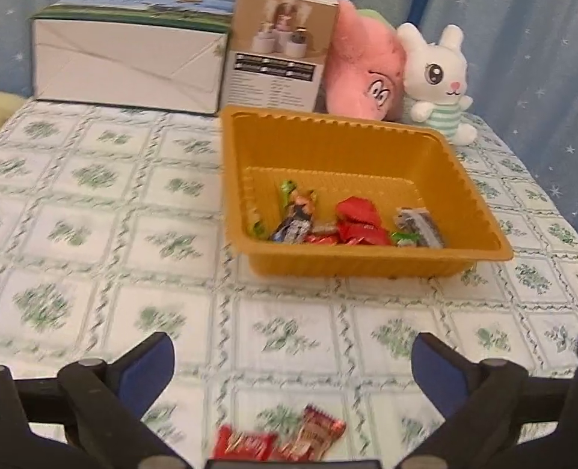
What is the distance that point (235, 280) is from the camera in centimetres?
39.0

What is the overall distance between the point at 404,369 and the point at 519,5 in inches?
29.25

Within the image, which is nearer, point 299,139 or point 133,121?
point 299,139

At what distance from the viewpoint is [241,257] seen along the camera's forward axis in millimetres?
412

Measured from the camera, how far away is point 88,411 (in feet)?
0.24

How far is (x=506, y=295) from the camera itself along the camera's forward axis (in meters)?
0.44

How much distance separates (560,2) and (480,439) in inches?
37.48

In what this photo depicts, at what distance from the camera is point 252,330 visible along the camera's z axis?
353mm

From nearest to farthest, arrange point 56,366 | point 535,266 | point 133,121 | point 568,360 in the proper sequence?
point 56,366, point 568,360, point 535,266, point 133,121

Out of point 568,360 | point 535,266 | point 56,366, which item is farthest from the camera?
point 535,266

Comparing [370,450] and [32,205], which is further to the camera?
[32,205]

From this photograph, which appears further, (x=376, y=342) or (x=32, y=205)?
(x=32, y=205)

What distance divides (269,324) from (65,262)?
0.612ft

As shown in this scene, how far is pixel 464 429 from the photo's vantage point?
7.0 centimetres

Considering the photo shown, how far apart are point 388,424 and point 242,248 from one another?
17.2 cm

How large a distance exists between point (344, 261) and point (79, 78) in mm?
434

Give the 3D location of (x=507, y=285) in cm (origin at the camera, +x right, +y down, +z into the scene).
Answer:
(24.3, 5.7, 45.5)

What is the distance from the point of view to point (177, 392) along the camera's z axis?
0.978 feet

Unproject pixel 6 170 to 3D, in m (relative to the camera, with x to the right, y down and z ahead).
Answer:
(-0.314, -0.071, 0.424)

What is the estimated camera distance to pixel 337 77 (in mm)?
615

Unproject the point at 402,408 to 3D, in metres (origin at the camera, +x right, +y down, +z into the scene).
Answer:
(0.087, 0.135, 0.322)

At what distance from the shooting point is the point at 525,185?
63.6 centimetres

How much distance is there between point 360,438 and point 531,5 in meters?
0.85
